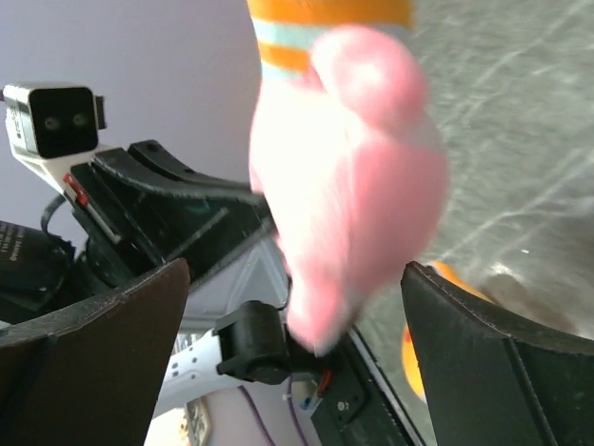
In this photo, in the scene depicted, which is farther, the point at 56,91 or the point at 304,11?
the point at 56,91

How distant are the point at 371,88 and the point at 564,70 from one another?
0.957 ft

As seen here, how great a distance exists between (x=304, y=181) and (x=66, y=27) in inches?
18.61

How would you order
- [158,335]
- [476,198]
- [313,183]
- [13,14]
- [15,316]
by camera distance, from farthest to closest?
[13,14] > [476,198] > [15,316] > [313,183] > [158,335]

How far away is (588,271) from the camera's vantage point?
27.3 centimetres

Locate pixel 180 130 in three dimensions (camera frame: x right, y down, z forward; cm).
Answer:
(-17.8, -14.2, 57.3)

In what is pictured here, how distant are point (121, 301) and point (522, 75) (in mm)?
389

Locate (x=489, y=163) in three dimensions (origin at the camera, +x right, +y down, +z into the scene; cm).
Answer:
(18.7, -5.8, 35.6)

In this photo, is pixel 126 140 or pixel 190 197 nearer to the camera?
pixel 190 197

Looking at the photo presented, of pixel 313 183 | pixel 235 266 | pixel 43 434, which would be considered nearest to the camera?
pixel 43 434

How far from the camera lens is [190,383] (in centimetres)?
44.1

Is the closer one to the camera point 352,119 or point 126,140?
point 352,119

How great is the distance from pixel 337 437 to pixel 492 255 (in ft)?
0.970

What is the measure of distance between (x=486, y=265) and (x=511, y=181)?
80 millimetres

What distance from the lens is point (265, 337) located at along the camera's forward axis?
0.425 m

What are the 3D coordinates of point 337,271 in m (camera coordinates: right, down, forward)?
(0.016, 0.019, 0.148)

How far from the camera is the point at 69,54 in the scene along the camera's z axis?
0.471 meters

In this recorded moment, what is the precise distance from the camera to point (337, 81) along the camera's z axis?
0.427 ft

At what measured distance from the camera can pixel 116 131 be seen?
54.3 cm

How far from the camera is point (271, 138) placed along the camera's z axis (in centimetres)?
15.7

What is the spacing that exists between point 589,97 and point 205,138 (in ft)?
1.598

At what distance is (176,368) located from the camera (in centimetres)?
44.9

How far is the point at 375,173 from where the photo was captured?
0.434 feet
